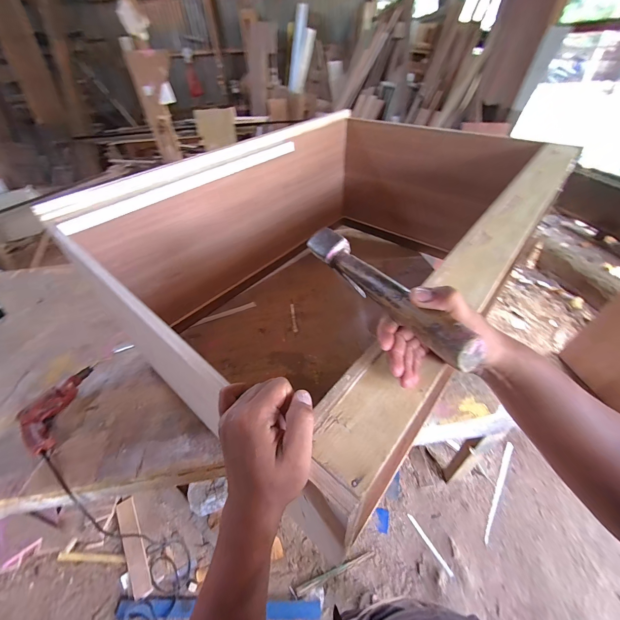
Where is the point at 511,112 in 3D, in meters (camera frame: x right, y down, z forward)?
(1.316, -1.291, 1.893)

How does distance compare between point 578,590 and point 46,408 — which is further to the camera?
point 578,590

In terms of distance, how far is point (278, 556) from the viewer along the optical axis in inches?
46.15

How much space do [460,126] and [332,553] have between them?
2346mm

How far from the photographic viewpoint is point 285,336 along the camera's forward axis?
1.042m

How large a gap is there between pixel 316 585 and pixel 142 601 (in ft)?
2.142

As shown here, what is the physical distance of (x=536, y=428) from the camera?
0.304 meters

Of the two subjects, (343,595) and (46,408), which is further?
(343,595)

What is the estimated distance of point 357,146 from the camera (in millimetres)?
1303

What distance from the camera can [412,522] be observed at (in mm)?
1205

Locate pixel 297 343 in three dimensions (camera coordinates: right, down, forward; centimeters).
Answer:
(-4.2, 11.6, 100.9)

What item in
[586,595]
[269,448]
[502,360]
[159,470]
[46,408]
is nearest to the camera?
[269,448]

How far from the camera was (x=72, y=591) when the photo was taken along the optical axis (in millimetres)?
1117

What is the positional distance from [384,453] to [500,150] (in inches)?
39.72

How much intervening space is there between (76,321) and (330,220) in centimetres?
121.1

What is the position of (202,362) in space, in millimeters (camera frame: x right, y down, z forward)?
(-137, 67, 370)

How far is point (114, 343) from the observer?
1.078 m

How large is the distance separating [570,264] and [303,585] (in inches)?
99.79

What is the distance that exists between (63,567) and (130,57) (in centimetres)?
293.1

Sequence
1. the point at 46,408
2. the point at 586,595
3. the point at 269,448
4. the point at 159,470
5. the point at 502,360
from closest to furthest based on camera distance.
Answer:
the point at 269,448 → the point at 502,360 → the point at 159,470 → the point at 46,408 → the point at 586,595

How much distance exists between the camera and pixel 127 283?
2.850 ft

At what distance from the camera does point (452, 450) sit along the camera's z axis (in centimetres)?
134.1
